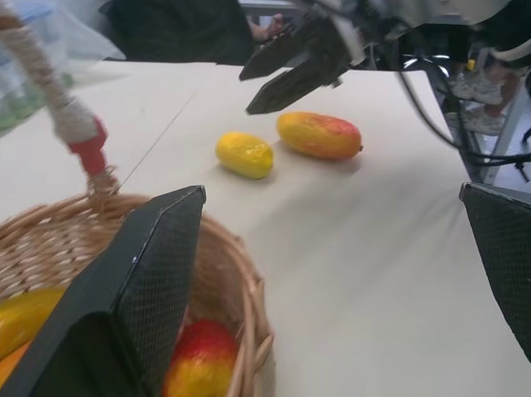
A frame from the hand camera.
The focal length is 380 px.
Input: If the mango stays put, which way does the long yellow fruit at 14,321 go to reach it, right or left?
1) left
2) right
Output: 2)
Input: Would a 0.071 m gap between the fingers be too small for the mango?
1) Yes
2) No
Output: 2)
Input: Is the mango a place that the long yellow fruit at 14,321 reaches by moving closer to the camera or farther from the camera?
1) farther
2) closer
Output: 1)
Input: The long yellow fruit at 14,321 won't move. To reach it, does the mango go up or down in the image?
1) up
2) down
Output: 2)
